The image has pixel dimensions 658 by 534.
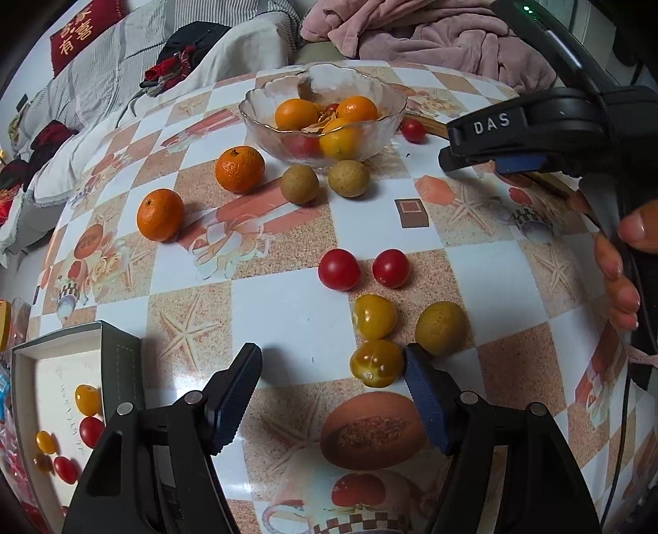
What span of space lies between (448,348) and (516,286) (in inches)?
3.06

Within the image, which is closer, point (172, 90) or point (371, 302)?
point (371, 302)

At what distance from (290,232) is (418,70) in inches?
14.04

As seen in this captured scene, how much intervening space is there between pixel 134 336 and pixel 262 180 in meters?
0.147

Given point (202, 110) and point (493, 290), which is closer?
point (493, 290)

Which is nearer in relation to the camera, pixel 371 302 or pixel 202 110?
pixel 371 302

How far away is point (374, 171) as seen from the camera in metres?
0.180

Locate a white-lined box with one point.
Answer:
[58, 362]

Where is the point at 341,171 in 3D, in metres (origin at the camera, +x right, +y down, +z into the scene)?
(0.006, -0.069, 0.151)

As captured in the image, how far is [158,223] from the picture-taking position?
140mm

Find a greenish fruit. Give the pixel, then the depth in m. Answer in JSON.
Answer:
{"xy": [441, 327], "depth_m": 0.108}

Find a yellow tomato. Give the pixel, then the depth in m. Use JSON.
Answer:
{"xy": [376, 364], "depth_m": 0.106}

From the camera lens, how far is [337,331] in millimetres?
130

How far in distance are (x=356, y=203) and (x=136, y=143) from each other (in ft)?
1.096

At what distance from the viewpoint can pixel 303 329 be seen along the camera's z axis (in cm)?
13.1

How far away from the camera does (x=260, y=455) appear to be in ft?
0.337

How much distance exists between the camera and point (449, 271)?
14.3 centimetres

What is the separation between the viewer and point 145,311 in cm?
13.8

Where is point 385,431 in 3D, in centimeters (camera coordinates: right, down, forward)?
(2.7, 7.5, 10.7)

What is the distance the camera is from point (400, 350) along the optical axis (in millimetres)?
113
